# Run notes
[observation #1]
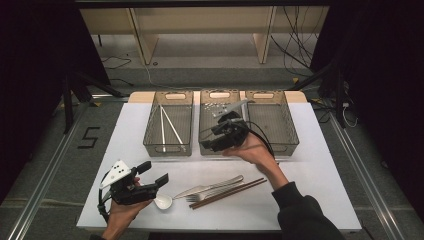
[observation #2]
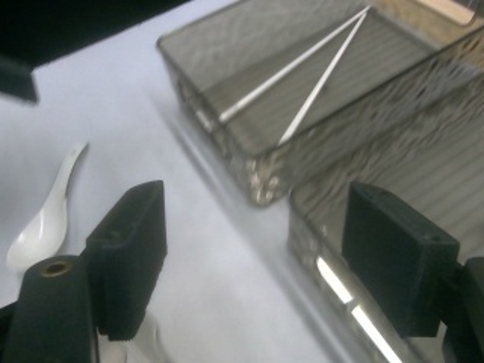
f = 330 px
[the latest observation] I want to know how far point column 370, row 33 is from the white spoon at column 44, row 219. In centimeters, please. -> 38.2 cm
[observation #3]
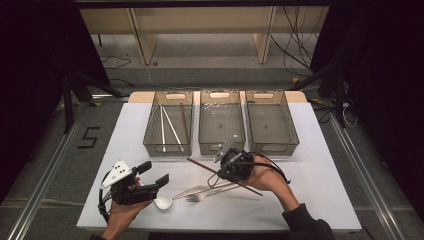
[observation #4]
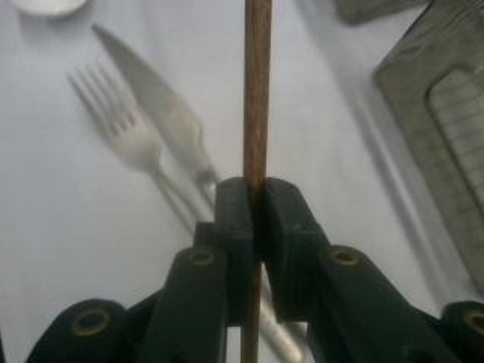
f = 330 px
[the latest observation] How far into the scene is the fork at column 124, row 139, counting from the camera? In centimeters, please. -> 18.5 cm
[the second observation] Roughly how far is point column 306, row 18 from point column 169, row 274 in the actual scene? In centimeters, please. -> 29.6 cm
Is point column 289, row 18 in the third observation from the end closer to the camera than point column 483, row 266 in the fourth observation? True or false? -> false
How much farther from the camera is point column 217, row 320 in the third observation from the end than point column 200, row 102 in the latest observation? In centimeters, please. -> 3.5 cm
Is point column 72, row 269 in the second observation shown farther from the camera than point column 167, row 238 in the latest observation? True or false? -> false
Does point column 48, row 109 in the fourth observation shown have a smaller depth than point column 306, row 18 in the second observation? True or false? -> true
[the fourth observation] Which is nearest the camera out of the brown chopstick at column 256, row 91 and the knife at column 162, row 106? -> the brown chopstick
